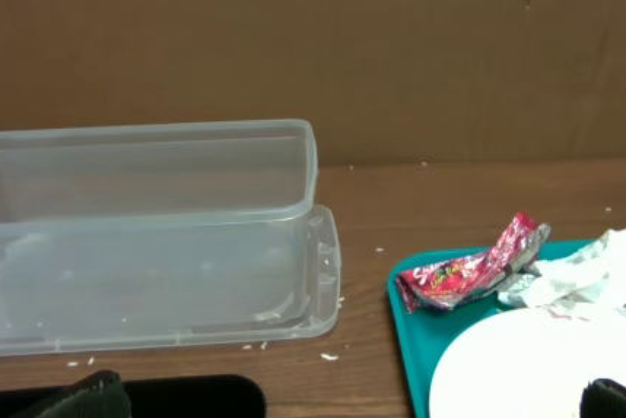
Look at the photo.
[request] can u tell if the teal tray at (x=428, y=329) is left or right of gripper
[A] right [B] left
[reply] [A]
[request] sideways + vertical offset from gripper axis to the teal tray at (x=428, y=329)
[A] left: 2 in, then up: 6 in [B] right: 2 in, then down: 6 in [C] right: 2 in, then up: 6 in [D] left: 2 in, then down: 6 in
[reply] [B]
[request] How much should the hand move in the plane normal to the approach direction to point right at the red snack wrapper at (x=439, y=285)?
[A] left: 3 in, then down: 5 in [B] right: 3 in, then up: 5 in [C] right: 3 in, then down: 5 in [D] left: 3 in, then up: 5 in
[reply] [C]
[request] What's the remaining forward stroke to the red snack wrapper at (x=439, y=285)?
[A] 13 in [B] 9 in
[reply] [B]
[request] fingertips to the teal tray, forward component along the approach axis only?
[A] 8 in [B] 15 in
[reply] [A]
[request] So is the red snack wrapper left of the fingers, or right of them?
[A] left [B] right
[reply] [B]
